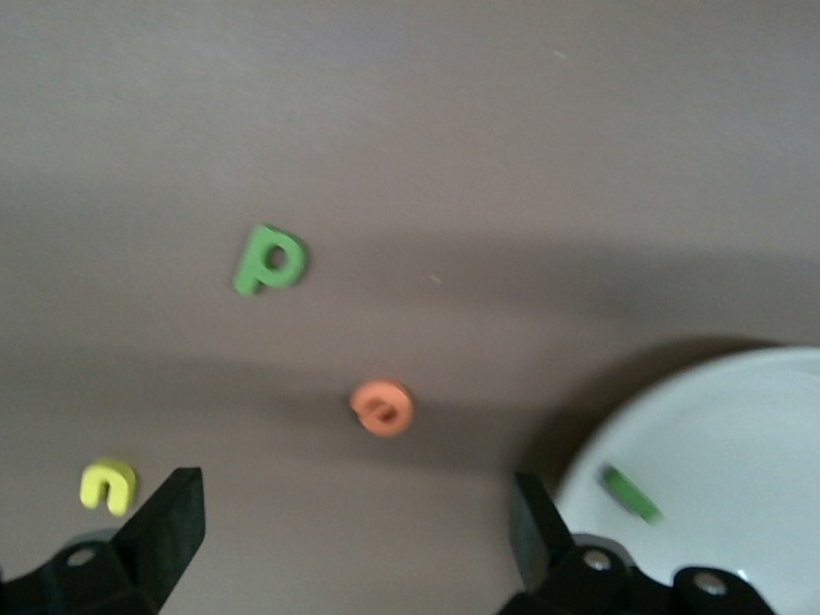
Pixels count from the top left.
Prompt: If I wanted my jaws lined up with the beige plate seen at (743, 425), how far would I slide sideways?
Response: Right 17.3 centimeters.

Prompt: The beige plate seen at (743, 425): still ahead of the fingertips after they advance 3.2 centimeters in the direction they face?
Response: Yes.

